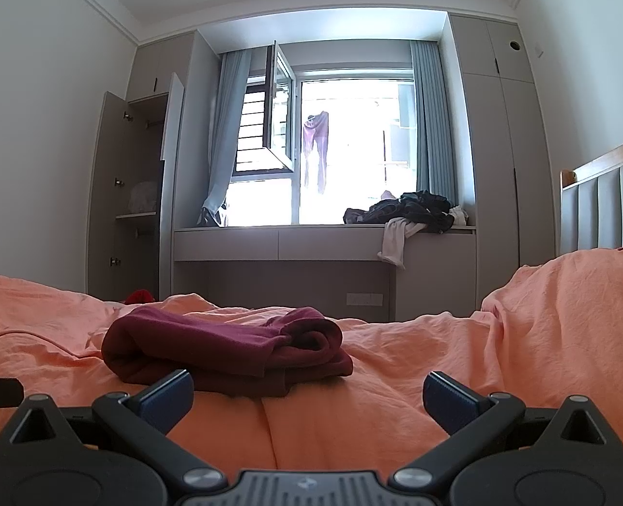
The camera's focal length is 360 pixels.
Which sits in front relative to the camera, the spot at (189, 140) or the spot at (309, 174)? -> The spot at (189, 140)
how about the spot at (147, 300), is it farther than 10 ft from the camera -> No
What is the distance between the camera and the spot at (336, 112)? Measure in feet. Roughly is fine. -> 10 ft
The spot at (336, 112) is how far from the spot at (189, 140)? Measure in feet. Roughly is fine. -> 4 ft
Which is further into the scene, the spot at (392, 303) or the spot at (425, 296)? -> The spot at (392, 303)
In the actual world, the spot at (309, 174) is how far from the spot at (392, 303)? Measure in feet. Roughly is fine. -> 4 ft
